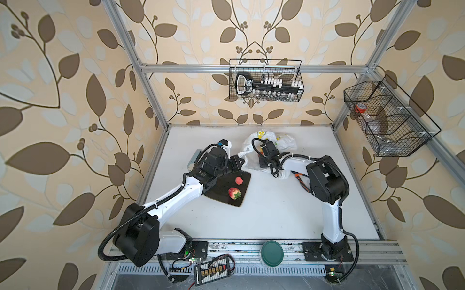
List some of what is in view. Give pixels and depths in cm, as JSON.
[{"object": "small red fake fruit", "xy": [238, 180], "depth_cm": 92.8}, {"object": "red fake strawberry", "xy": [235, 193], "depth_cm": 86.2}, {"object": "black tool in basket", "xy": [245, 84], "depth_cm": 85.8}]
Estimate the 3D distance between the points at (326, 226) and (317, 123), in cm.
78.6
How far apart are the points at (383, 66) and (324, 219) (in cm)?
79.7
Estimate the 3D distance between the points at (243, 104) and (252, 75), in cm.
30.0
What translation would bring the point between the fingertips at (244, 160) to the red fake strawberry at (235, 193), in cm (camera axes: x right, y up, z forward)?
-4.3, -16.4, 4.2
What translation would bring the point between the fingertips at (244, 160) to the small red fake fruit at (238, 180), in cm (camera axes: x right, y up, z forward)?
-2.5, -11.3, 10.9
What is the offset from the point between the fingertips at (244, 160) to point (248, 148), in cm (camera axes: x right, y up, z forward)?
2.2, 5.6, 3.4
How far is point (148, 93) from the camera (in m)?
1.037
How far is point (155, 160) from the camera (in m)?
1.114
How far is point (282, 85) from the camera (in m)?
0.831
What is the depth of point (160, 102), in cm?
112.5
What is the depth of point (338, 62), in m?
0.928
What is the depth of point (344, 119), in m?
1.188
